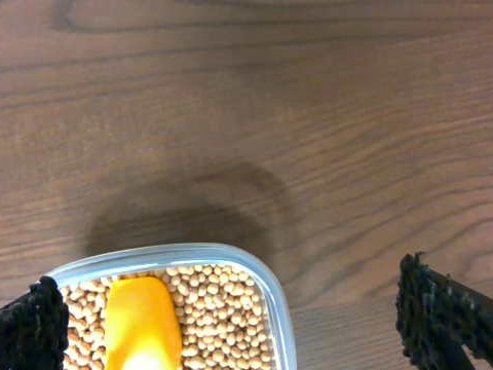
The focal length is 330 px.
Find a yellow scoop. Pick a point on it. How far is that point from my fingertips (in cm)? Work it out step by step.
Where the fingertips would meet: pixel (220, 305), depth ≈ 9.5 cm
Yellow scoop: pixel (143, 329), depth ≈ 17.9 cm
Forward = object depth − fingertip depth = 17.9 − 9.5 = 8.4 cm
Right of the fingertips ≈ -4.2 cm
Down from the fingertips ≈ 4.4 cm
Straight-line distance = √(forward² + right² + down²) = √(8.4² + (-4.2)² + 4.4²) = 10.4 cm
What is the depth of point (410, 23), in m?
0.257
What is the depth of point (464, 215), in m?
0.254
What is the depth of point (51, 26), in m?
0.261
